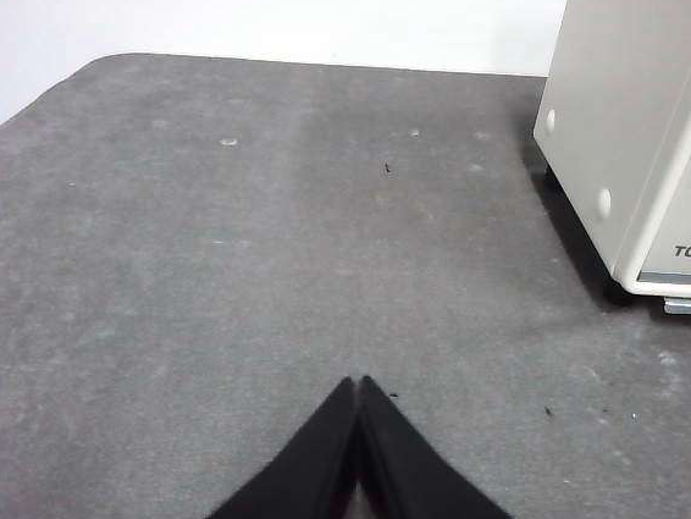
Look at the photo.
the spot at (40, 363) distance to camera (millimetres) = 279
viewer distance to the spot at (53, 270) (millimetres) = 340
estimated depth of the spot at (289, 287) (millimetres) = 336
depth at the spot at (242, 511) (millimetres) = 75
sensor-to-spot at (93, 249) distance (millimetres) = 360
depth reading for the spot at (248, 100) (millimetres) = 590
d(the spot at (53, 270), the spot at (289, 287)) (millimetres) = 143
the spot at (242, 511)–the spot at (248, 100) distance (millimetres) = 560
